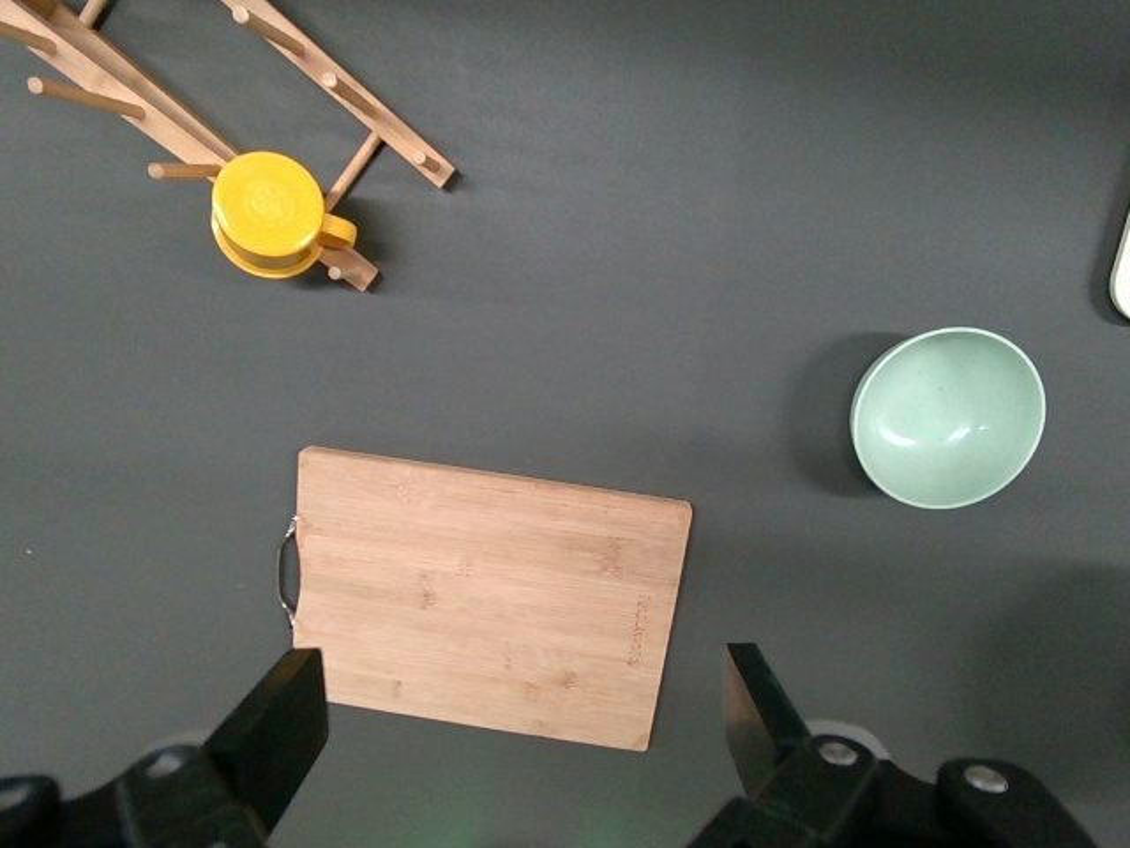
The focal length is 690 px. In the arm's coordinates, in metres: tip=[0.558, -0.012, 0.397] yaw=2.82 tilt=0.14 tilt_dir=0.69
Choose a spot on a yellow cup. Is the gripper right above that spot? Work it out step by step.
Yellow cup: at (272, 225)
Where the gripper would land: (595, 404)
Gap right in the image ≈ -0.203 m
Gap up in the image ≈ 0.138 m
Image right, in the arm's axes = (cos(yaw), sin(yaw)) = (cos(2.82), sin(2.82)) = (-0.949, 0.316)
Image up, in the arm's axes = (-sin(yaw), cos(yaw)) = (-0.316, -0.949)
Move = gap right * image right + gap up * image up = -0.203 * (-0.949, 0.316) + 0.138 * (-0.316, -0.949) = (0.149, -0.195) m
Goal = tip + move = (0.558, -0.012) + (0.149, -0.195) = (0.707, -0.207) m
Length of the move = sqrt(0.149^2 + (-0.195)^2) = 0.245 m
Lined up (within 0.02 m)? 0.245 >= 0.02, so no
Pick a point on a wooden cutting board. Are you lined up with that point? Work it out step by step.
Wooden cutting board: at (481, 599)
Where the gripper would land: (595, 404)
Gap right in the image ≈ -0.101 m
Gap up in the image ≈ -0.169 m
Image right, in the arm's axes = (cos(yaw), sin(yaw)) = (cos(2.82), sin(2.82)) = (-0.949, 0.316)
Image up, in the arm's axes = (-sin(yaw), cos(yaw)) = (-0.316, -0.949)
Move = gap right * image right + gap up * image up = -0.101 * (-0.949, 0.316) + (-0.169) * (-0.316, -0.949) = (0.149, 0.128) m
Goal = tip + move = (0.558, -0.012) + (0.149, 0.128) = (0.707, 0.116) m
Length of the move = sqrt(0.149^2 + 0.128^2) = 0.196 m
Lined up (within 0.02 m)? 0.196 >= 0.02, so no
